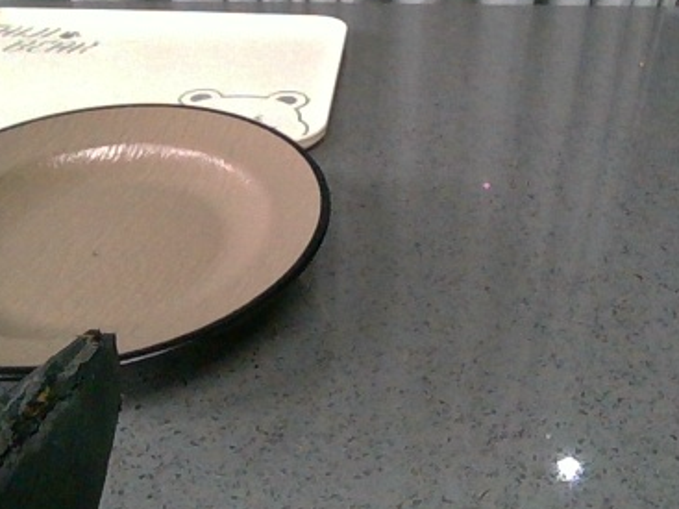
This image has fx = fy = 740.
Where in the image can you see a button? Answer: This photo doesn't show any button.
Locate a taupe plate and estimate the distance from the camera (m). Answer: (67, 224), 0.390 m
